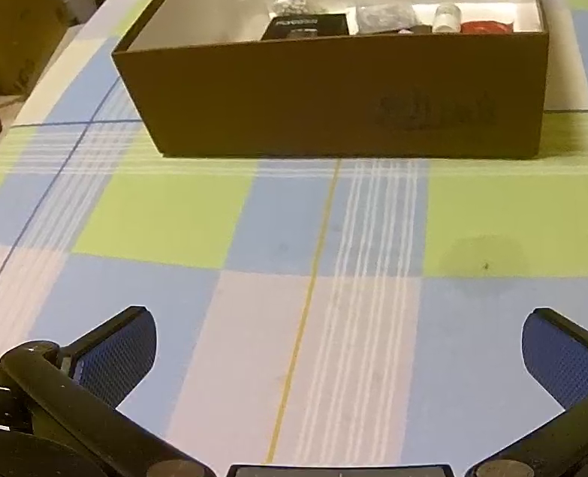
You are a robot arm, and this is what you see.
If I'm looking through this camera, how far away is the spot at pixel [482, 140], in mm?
402 millimetres
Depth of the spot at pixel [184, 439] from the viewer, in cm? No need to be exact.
33 centimetres
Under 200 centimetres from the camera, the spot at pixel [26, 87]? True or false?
true
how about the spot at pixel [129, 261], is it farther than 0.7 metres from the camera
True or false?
false
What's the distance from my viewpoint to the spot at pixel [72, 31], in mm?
1435 millimetres
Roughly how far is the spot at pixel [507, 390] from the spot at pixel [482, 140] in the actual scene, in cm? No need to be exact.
19 centimetres
